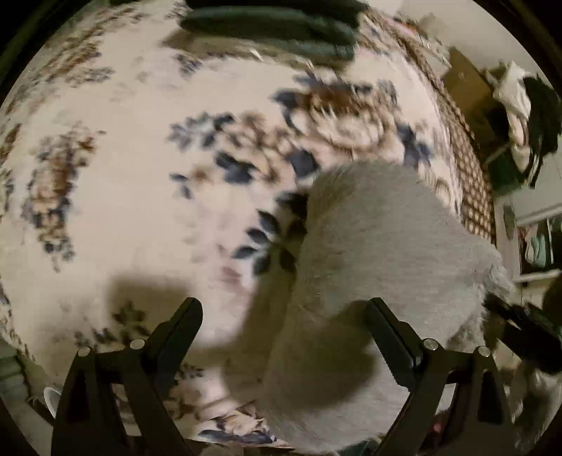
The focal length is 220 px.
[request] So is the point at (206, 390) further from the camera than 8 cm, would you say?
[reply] Yes.
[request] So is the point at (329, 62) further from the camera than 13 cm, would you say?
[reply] Yes.
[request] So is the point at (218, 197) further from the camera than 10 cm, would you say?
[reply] Yes.
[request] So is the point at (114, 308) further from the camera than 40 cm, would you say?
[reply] No.
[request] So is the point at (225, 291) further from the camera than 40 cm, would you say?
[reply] No.
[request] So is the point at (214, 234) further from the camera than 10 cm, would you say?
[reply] Yes.
